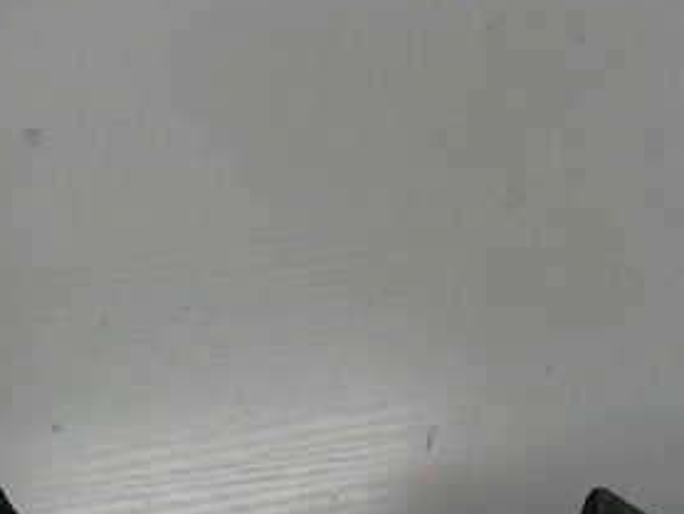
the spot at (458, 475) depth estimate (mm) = 346
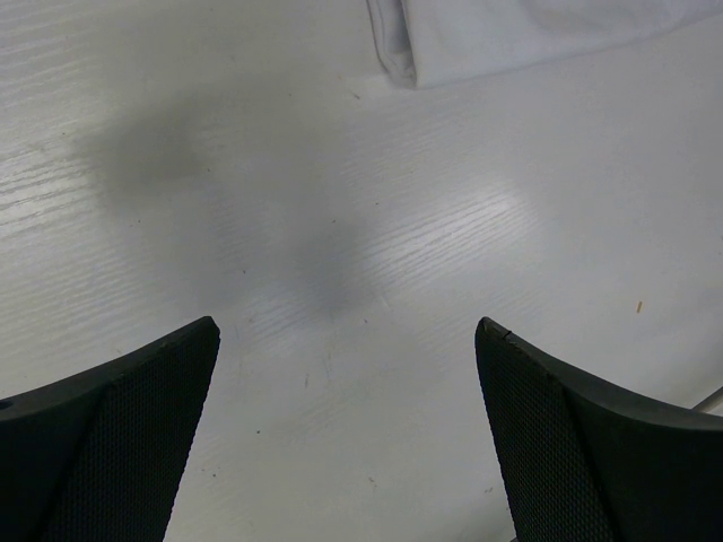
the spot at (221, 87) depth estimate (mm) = 197
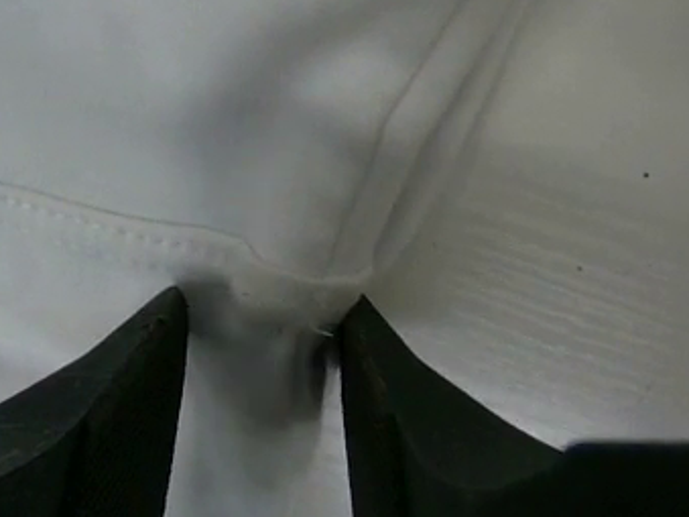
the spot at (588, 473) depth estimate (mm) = 35
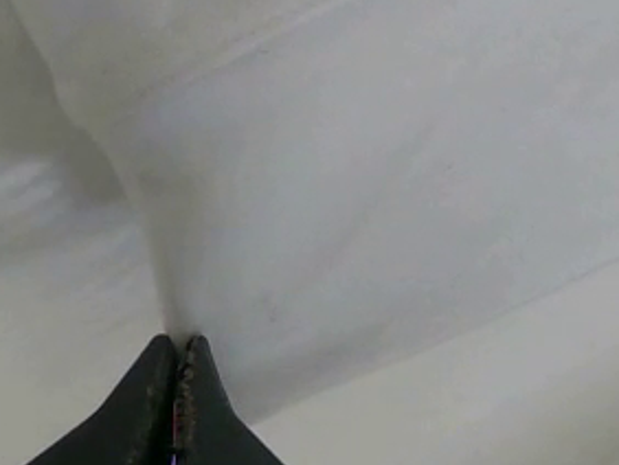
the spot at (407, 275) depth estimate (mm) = 237
